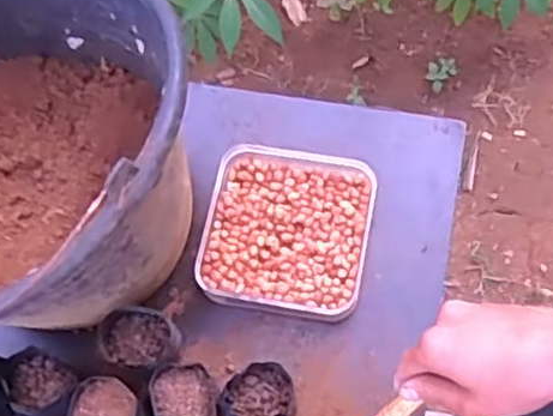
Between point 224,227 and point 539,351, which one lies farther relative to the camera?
point 224,227

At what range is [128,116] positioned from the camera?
2.205 feet

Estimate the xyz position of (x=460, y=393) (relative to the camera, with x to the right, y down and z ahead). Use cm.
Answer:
(11.5, 11.7, 46.1)

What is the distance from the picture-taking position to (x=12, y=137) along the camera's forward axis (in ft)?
2.235

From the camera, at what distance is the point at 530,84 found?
1.616 metres

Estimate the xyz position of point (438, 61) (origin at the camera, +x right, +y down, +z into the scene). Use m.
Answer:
(0.345, -0.311, 1.584)

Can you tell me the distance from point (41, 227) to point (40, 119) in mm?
119

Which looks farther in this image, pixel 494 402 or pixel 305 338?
pixel 305 338

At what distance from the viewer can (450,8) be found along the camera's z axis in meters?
1.534

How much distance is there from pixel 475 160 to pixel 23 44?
3.582 feet

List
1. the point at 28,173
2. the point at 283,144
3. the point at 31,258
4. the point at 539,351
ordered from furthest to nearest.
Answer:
the point at 283,144 > the point at 28,173 > the point at 31,258 > the point at 539,351

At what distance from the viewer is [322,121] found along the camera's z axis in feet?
2.518

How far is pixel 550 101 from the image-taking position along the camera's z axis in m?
1.598

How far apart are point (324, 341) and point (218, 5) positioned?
2.942 ft

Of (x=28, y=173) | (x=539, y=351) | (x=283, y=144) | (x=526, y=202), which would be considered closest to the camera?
(x=539, y=351)

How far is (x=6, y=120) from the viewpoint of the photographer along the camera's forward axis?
26.98 inches

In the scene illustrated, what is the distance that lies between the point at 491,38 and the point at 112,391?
1300 millimetres

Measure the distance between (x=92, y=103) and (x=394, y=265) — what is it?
317 millimetres

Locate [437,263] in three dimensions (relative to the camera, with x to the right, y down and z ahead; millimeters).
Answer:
(152, 53, 699)

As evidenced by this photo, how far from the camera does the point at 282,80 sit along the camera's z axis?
64.73 inches

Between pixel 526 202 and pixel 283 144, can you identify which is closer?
pixel 283 144

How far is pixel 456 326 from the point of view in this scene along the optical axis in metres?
0.461

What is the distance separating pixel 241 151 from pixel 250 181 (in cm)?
3.0
